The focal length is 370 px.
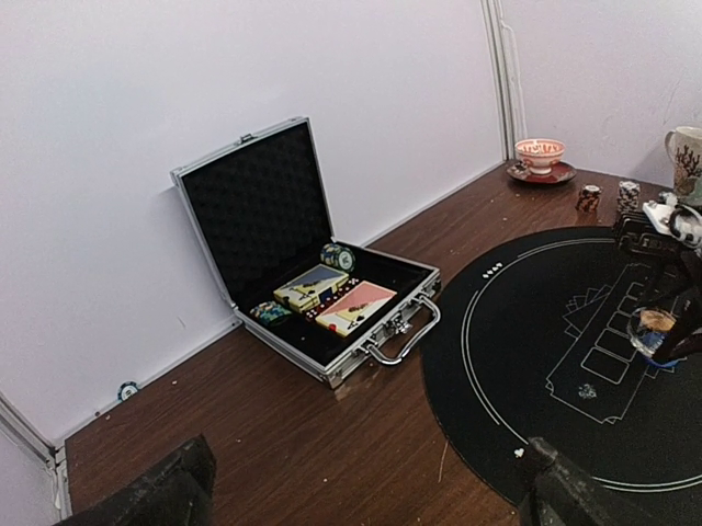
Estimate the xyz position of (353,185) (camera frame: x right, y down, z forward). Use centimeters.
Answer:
(-1.1, -15.2, 62.9)

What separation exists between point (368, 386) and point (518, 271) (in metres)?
0.261

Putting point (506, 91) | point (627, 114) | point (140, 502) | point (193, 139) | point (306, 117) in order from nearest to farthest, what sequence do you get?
point (140, 502)
point (193, 139)
point (306, 117)
point (627, 114)
point (506, 91)

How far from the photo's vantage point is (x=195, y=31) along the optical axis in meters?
0.387

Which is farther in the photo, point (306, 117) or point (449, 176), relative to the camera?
point (449, 176)

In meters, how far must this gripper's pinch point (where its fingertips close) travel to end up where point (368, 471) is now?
0.230

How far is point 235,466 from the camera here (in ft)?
1.041

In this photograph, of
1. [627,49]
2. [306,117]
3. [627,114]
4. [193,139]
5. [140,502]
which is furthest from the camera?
[627,114]

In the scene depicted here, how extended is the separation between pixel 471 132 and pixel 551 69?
10.43 inches

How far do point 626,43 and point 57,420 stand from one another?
48.91 inches

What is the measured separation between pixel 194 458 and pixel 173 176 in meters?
0.387

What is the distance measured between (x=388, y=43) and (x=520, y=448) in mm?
658

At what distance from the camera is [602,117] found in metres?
0.676

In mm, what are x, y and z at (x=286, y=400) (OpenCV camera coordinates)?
(-80, 138, 381)

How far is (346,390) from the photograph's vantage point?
0.378 m

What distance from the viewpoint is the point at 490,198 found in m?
0.697

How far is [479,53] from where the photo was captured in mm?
754

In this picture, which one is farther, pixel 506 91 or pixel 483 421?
pixel 506 91

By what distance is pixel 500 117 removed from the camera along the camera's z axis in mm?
867

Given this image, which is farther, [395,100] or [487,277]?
[395,100]

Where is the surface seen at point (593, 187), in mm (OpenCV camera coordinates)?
(416, -153, 557)

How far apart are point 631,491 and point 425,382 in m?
0.225

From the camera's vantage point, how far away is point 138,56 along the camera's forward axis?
1.160 ft

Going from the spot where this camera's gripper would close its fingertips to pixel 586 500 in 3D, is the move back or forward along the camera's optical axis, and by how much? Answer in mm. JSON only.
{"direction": "back", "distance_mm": 35}

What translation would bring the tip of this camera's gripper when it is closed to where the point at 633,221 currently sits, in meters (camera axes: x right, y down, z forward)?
(0.187, -0.089, 0.112)

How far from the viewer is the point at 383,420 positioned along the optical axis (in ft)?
1.098

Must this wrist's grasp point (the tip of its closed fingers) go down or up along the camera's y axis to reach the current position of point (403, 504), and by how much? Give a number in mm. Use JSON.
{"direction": "down", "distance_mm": 132}
